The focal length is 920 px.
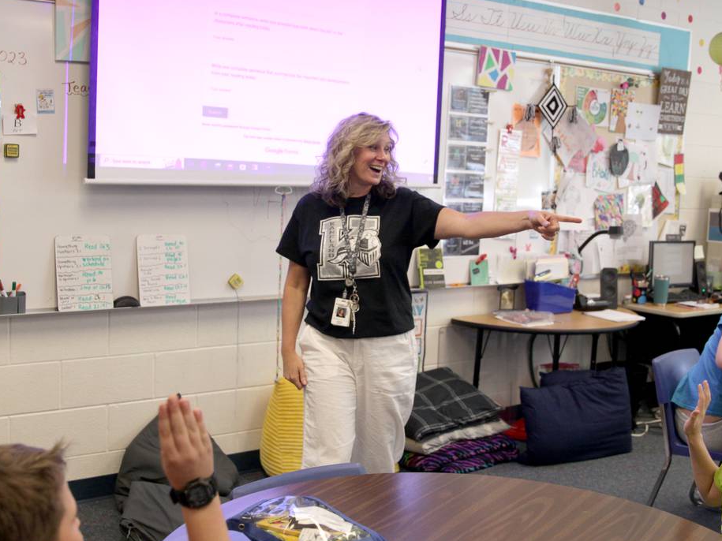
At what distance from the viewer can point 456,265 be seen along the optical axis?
491cm

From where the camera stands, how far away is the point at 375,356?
9.47 ft

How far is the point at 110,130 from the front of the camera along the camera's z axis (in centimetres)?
362

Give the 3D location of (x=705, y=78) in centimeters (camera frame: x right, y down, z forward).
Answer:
(230, -128, 610)

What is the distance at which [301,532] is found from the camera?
1.67 m

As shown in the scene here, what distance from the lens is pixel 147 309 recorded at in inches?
153

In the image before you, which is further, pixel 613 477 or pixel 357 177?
pixel 613 477

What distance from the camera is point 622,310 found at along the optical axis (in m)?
5.41

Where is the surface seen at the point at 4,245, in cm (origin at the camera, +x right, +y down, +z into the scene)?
(-134, -9, 351)

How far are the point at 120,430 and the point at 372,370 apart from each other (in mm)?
1484

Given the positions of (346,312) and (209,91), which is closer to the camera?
(346,312)

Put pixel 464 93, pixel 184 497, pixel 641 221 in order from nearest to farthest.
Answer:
pixel 184 497, pixel 464 93, pixel 641 221

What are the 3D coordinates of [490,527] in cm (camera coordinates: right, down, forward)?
(26, 52, 187)

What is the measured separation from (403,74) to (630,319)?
187cm

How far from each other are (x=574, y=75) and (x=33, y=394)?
11.2 ft

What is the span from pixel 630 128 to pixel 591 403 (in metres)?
1.87

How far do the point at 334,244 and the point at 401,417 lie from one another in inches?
23.6

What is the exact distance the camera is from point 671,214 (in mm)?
6014

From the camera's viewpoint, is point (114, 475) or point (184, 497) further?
point (114, 475)

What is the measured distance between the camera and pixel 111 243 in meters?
3.73

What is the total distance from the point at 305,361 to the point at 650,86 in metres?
3.74

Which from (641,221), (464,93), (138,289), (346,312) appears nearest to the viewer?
(346,312)

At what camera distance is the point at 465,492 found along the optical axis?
6.79 ft
